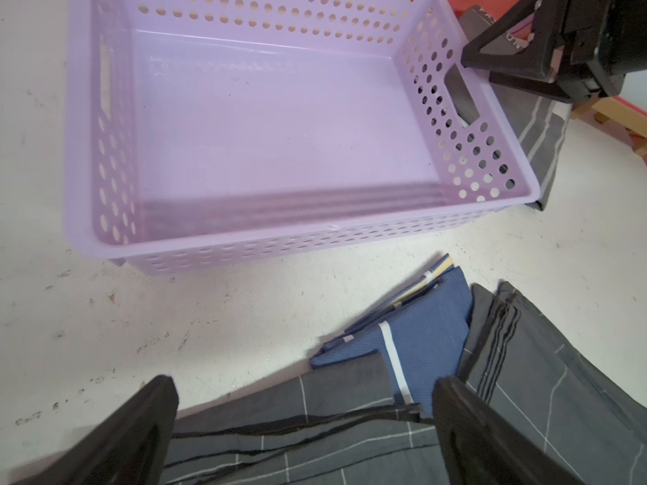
Question: Camera distance of pixel (525, 405)?
Answer: 26.4 cm

Question: How far does the camera sit from pixel (132, 169)?
Answer: 19.5 cm

Question: Tell me the distance between the camera and pixel (347, 274).
Answer: 25.0 cm

Question: How far is pixel (56, 261) from where the picture was taken?
Answer: 17.4 cm

Question: Find the distance between pixel (14, 277) and the camera.
Answer: 16.4 cm

Question: Distance, pixel (212, 344) to pixel (525, 405)?
Answer: 28.2 cm

